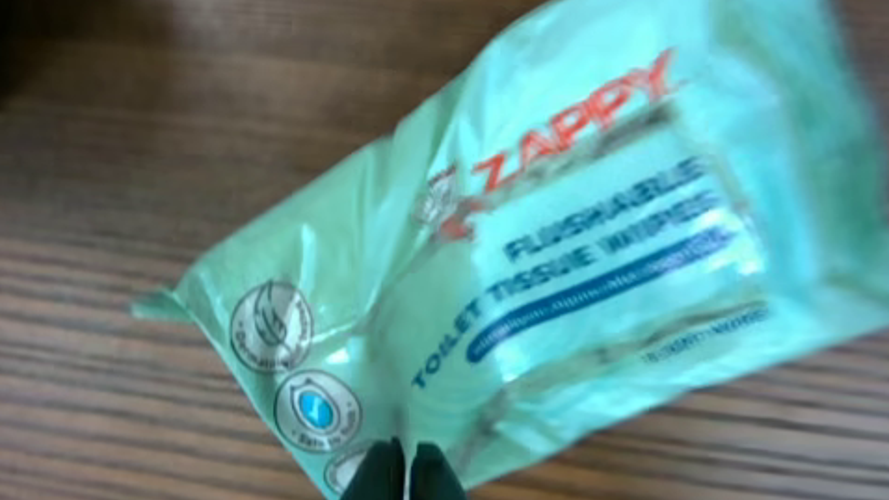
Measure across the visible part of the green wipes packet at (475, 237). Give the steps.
True span ≈ 14.0 cm
Edge pixels: (212, 339), (860, 90)
Span in the image = sqrt((860 - 212)^2 + (339 - 90)^2) = 694 px
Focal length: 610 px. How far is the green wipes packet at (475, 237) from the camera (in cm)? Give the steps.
Depth = focal length * true span / span in the image = 610 * 14.0 / 694 = 12.3 cm
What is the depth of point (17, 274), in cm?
14.9
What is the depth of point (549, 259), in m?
0.117
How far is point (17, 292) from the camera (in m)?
0.151
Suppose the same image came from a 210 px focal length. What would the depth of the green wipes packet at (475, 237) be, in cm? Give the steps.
Depth = focal length * true span / span in the image = 210 * 14.0 / 694 = 4.2 cm
